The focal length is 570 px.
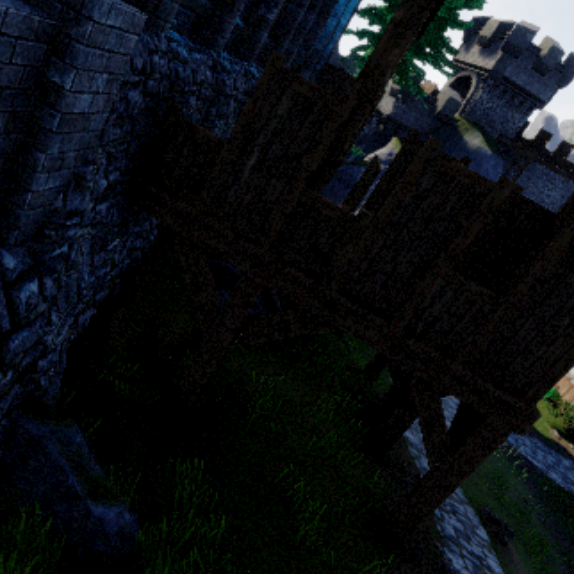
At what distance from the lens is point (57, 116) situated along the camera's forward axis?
15.0 feet

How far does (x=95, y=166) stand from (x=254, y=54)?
824 cm

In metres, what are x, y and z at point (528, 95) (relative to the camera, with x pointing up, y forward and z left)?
(14.11, 48.13, -17.21)

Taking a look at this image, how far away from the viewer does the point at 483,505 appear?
1505 centimetres

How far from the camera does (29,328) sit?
204 inches

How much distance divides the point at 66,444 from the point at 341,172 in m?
22.9

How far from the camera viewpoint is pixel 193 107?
9902mm

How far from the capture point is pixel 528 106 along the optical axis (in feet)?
161

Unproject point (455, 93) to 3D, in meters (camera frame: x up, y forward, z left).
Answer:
(14.11, 46.49, -11.71)

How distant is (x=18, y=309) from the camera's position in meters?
4.86

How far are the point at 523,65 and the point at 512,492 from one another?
36420 millimetres

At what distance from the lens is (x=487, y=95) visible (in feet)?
156

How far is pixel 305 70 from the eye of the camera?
76.5 ft

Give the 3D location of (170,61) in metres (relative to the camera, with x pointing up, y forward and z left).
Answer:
(3.24, 8.25, 1.75)

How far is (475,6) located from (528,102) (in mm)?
23597

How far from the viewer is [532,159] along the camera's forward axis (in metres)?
48.3
